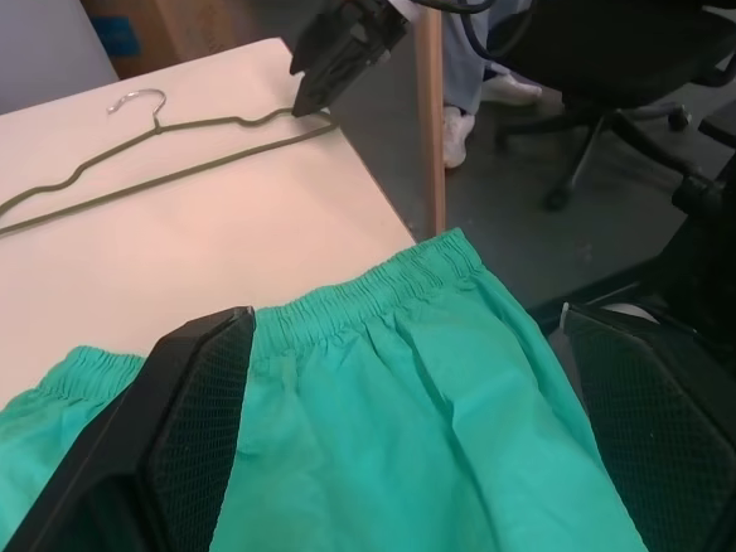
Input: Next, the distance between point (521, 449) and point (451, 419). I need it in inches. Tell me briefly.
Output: A straight line from point (521, 449) to point (451, 419) would be 1.1in long.
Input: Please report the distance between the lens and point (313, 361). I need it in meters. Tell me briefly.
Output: Looking through the camera, point (313, 361) is about 0.219m away.
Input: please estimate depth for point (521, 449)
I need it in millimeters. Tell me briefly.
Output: In camera coordinates, point (521, 449) has a depth of 174mm.
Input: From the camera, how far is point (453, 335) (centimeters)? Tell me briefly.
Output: From where the picture was taken, point (453, 335) is about 21.6cm away.
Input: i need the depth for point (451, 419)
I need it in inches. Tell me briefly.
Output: In camera coordinates, point (451, 419) has a depth of 7.5in.
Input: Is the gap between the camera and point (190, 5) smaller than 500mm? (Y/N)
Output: N
